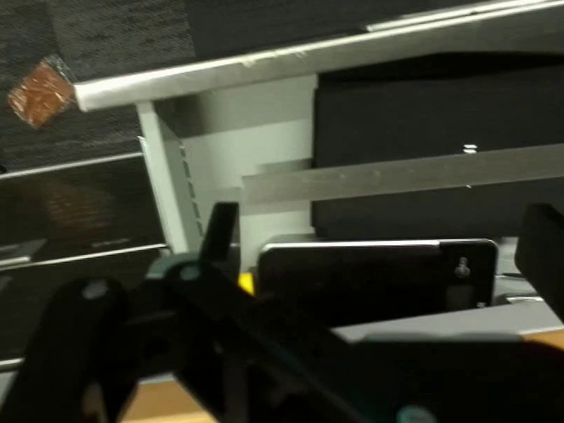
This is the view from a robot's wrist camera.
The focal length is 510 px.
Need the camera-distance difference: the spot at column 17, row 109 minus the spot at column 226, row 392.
1132 mm
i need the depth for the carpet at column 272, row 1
1132 mm
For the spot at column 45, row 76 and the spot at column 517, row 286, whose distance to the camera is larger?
the spot at column 45, row 76
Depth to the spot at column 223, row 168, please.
415 mm
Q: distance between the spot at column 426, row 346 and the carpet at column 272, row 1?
1150 mm
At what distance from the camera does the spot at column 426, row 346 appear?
95 mm
